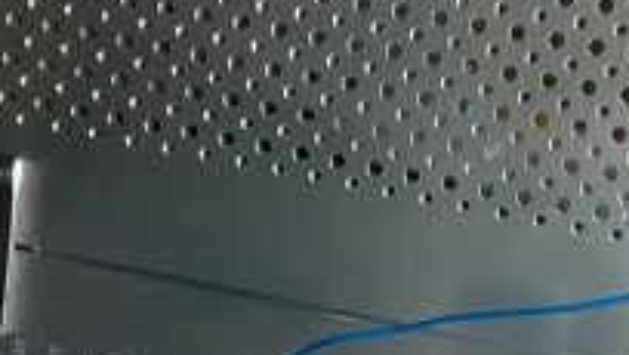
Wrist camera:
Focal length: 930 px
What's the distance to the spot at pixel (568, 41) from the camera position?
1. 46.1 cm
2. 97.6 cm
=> 1. 46.1 cm
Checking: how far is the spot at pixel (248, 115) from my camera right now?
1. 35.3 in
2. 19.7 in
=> 2. 19.7 in
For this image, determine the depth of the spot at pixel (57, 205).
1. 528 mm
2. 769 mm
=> 1. 528 mm
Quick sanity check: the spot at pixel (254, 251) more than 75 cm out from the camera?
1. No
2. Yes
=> 1. No
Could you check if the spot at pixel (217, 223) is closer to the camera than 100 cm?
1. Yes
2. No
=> 1. Yes
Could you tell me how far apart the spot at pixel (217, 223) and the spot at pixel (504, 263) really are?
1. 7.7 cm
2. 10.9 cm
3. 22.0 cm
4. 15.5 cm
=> 4. 15.5 cm
